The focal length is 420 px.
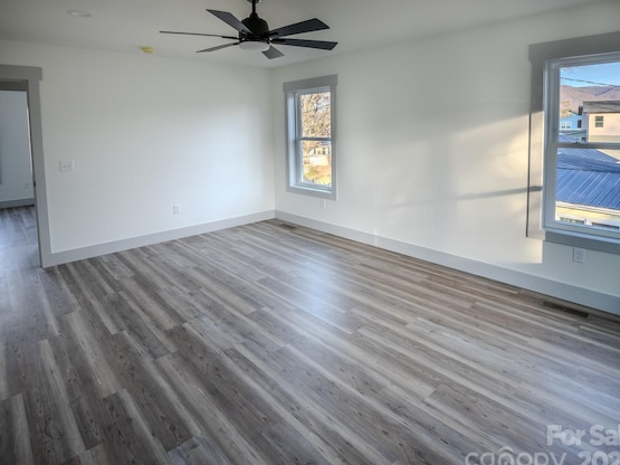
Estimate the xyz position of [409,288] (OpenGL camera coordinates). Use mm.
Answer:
(998, -568, -4188)

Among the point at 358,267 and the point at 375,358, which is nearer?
the point at 375,358

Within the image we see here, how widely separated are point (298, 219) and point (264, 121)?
67.8 inches

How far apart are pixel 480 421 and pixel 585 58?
313 centimetres

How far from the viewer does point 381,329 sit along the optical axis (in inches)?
132

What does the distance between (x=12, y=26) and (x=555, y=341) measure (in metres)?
5.45

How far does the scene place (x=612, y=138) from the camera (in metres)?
3.50

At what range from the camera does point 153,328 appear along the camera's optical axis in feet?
11.2

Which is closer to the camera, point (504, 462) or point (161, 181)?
point (504, 462)

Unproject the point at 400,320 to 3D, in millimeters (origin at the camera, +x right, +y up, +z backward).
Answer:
(759, -738, -3496)

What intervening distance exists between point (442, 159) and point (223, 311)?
2886mm

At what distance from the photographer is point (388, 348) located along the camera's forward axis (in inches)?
120

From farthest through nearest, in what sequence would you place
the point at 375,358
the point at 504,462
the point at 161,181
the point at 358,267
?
the point at 161,181 > the point at 358,267 > the point at 375,358 > the point at 504,462

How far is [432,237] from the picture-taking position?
4.93 m

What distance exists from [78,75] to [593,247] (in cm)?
574

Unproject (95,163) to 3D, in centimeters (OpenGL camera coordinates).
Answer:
(-272, 87, -525)

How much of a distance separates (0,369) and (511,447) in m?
3.22

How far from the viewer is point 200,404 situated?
2441mm

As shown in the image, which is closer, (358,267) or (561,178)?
(561,178)

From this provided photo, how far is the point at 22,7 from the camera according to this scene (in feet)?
11.0

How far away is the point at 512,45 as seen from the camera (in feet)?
12.9

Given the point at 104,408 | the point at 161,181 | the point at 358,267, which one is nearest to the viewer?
the point at 104,408

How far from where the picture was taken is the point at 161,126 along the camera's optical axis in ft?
18.8
